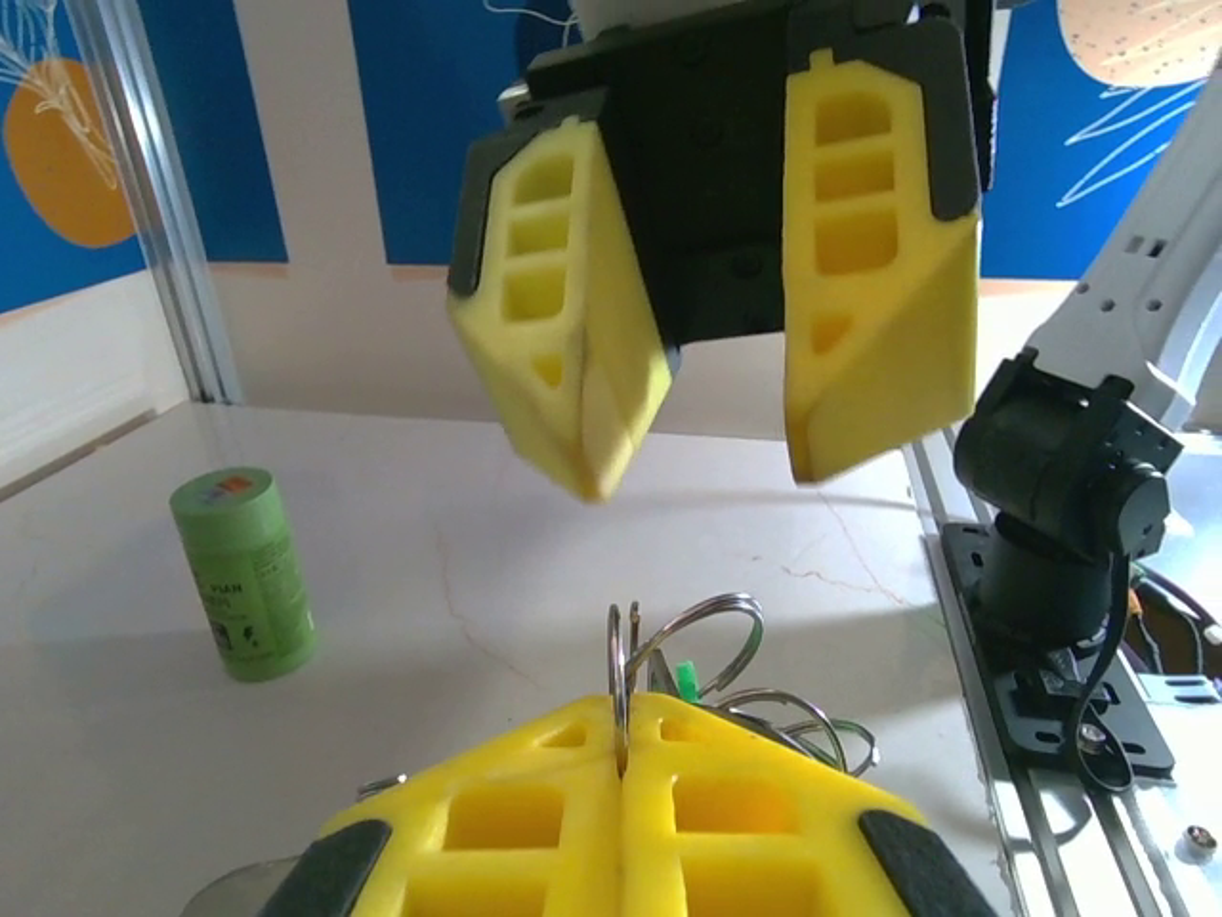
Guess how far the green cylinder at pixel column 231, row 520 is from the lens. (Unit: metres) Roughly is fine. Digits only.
0.36

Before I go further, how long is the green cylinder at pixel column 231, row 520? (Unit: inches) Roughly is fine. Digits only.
4

